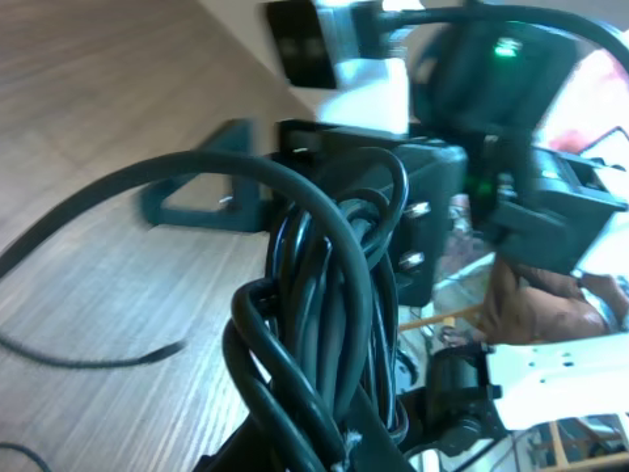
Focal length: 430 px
What is the distance between the camera and the spot at x=457, y=294?
around 242.1 cm
Can you tell how far the spot at x=241, y=142 is from the camera?
around 22.6 cm
How far is the spot at x=612, y=260 from where the picture was taken?
around 26.1 cm
Checking: how far is the spot at x=201, y=100 from my camera right now?
around 59.1 cm
Quick one: depth of the spot at x=569, y=405?
around 36.6 cm
How far is the spot at x=135, y=220 from where the picture was taken?
around 41.5 cm
What is the distance between the camera and the spot at x=468, y=182?
around 24.2 cm
How distant is the spot at x=135, y=220 from the spot at x=612, y=260?
around 39.3 cm
